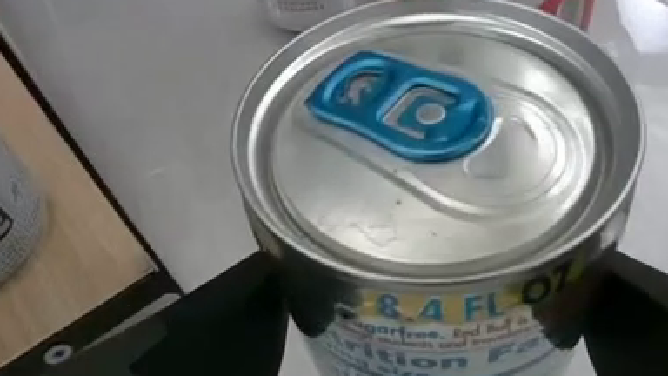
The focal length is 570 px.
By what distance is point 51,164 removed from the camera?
0.675ft

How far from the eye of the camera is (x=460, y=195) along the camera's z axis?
2.54 inches

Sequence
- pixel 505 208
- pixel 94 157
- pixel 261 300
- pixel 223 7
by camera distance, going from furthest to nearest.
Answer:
pixel 223 7
pixel 94 157
pixel 261 300
pixel 505 208

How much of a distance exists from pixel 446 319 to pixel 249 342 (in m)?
0.032

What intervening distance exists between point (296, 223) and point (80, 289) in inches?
4.97

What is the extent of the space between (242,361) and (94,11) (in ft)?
1.115

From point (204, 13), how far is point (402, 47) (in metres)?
0.287

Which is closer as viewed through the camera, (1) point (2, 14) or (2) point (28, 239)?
(2) point (28, 239)

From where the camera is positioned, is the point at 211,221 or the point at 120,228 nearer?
the point at 120,228

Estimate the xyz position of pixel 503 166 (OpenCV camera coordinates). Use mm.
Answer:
(20, -3, 66)

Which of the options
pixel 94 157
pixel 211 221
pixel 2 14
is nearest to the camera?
pixel 211 221

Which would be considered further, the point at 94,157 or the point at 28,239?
the point at 94,157

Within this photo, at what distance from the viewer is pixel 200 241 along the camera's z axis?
0.232m

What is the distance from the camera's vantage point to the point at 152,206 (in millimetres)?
248

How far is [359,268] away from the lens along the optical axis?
0.062 metres

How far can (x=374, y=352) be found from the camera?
75mm

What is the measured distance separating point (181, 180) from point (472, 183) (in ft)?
0.682

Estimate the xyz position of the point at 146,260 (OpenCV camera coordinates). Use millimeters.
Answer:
(-55, 21, 173)

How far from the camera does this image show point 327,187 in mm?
69

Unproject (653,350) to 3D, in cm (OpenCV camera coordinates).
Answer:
(4.5, 2.3, 7.6)

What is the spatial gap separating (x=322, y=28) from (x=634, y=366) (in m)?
0.069

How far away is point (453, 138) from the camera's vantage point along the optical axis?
2.66 inches

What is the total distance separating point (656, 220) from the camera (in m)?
0.206
